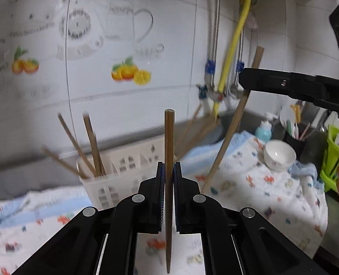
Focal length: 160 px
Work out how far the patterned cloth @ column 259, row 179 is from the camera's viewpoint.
About 16.8 inches
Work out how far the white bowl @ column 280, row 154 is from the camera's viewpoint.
About 19.1 inches
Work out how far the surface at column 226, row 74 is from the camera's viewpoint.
About 18.8 inches
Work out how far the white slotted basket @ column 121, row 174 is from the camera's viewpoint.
About 9.4 inches
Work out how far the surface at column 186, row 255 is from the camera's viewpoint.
About 9.5 inches
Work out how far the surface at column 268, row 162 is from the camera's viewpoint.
About 18.0 inches
